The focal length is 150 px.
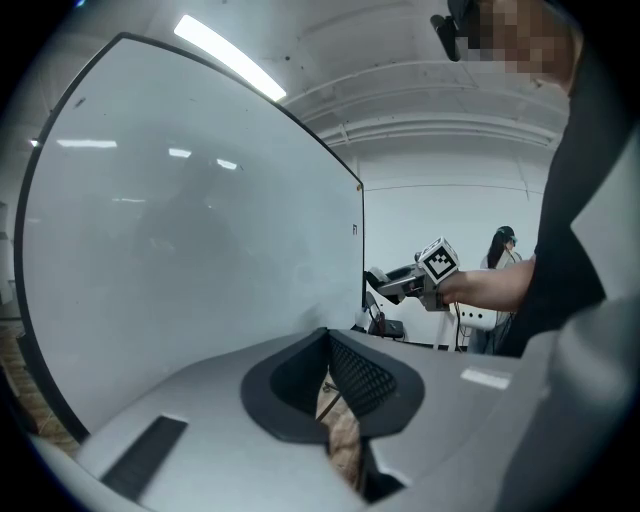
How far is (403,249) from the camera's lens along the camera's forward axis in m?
1.794

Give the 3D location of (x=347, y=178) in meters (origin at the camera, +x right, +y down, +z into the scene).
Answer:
(0.142, -0.415, 0.766)

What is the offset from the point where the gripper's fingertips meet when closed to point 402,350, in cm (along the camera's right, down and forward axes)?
(3.7, -0.1, -4.1)

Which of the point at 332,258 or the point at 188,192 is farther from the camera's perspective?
the point at 332,258

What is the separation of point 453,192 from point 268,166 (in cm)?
222.8

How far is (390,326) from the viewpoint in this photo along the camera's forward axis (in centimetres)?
158.0

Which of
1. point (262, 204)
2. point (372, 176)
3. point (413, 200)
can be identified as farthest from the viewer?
point (372, 176)

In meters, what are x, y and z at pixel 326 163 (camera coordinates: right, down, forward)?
(0.022, -0.393, 0.594)

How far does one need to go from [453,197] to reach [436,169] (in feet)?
1.497

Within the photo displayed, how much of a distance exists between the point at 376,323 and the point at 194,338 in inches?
66.43

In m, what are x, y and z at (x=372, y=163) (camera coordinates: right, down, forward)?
(0.784, -1.402, 2.055)

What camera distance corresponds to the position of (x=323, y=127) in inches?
85.02

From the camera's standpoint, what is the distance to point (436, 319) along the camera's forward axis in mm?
1528

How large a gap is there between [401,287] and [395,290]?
16mm

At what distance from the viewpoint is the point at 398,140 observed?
1.844 meters

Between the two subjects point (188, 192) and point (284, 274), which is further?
point (284, 274)

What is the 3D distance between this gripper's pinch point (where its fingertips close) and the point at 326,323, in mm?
543

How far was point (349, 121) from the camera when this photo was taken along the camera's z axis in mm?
1848

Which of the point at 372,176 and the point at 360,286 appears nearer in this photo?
the point at 360,286

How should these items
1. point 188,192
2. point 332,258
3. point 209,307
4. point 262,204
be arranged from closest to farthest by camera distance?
1. point 188,192
2. point 209,307
3. point 262,204
4. point 332,258

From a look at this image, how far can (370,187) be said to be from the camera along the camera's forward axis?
6.762 feet

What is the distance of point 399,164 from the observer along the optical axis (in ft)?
6.090

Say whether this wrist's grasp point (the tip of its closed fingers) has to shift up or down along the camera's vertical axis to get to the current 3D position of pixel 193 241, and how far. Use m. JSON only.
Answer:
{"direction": "up", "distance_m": 0.077}

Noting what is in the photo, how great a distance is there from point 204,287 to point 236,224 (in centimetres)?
14.6

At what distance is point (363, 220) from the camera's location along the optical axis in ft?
3.147

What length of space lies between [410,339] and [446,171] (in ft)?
7.553

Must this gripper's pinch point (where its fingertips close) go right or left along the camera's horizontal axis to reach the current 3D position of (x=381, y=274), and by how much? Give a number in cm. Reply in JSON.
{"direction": "right", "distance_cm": 14.4}
